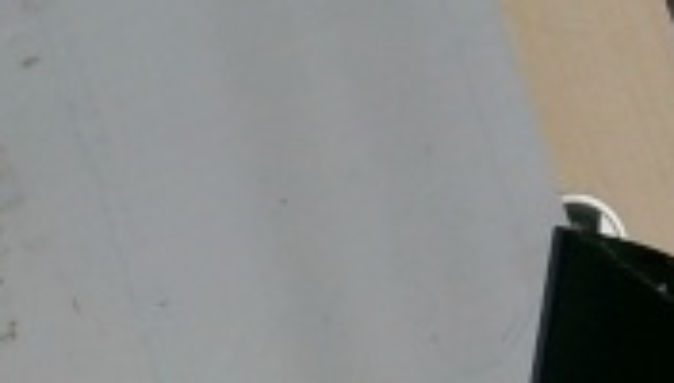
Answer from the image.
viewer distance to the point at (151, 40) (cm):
38
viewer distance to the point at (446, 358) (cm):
40
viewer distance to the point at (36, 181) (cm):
36
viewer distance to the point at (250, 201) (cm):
38
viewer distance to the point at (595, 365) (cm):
10
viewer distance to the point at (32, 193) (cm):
36
